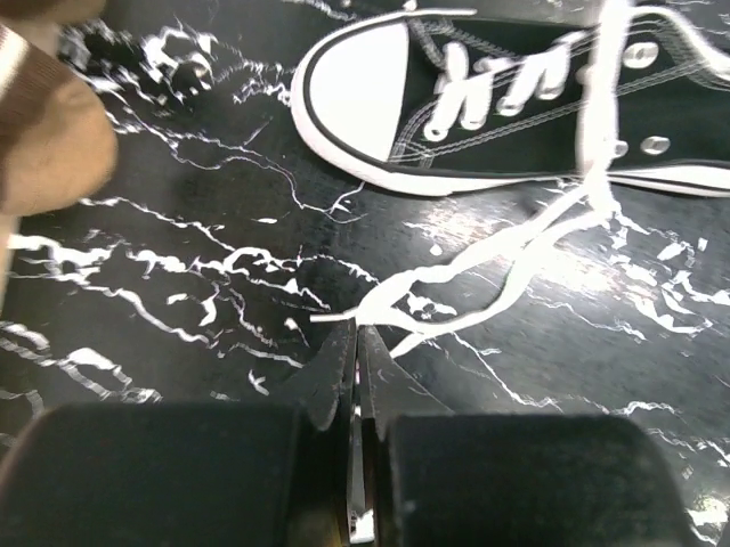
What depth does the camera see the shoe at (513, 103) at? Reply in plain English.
I'd estimate 19.0 cm.

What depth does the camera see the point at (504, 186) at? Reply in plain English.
I'd estimate 24.1 cm.

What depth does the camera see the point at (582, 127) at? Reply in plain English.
I'd estimate 19.3 cm.

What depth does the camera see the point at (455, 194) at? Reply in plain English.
I'd estimate 24.3 cm.

